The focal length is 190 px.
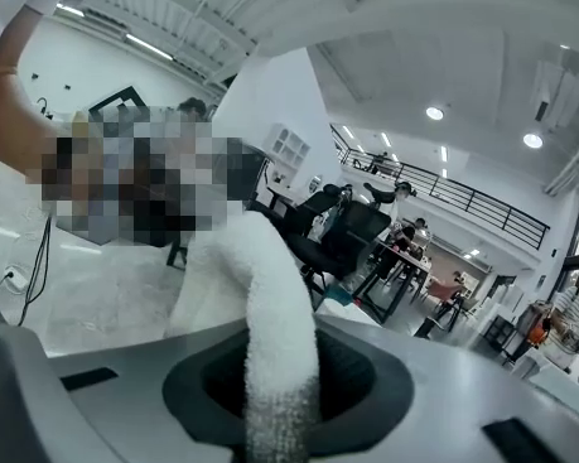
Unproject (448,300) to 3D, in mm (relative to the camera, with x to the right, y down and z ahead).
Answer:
(3658, 1667, 3544)

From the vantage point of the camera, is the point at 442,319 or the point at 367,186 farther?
the point at 442,319

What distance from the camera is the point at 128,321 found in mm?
947

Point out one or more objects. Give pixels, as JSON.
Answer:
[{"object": "cloth", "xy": [268, 298]}]

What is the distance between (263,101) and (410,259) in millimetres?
3460

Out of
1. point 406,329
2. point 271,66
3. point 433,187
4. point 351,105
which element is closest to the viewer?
point 406,329

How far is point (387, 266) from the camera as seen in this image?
2.207 m

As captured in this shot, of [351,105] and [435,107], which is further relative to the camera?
[351,105]

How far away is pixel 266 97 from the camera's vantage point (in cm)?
305.8

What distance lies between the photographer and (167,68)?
3471 millimetres

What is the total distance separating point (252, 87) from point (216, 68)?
2.197 metres

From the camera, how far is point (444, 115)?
4283 mm

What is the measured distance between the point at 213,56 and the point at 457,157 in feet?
24.654

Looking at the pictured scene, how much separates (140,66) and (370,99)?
23.749 ft

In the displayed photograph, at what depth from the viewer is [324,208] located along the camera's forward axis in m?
1.948

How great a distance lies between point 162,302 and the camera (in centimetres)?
125.5

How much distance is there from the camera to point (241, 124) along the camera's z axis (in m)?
2.699

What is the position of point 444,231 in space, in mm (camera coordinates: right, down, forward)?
(4971, 72, 5117)
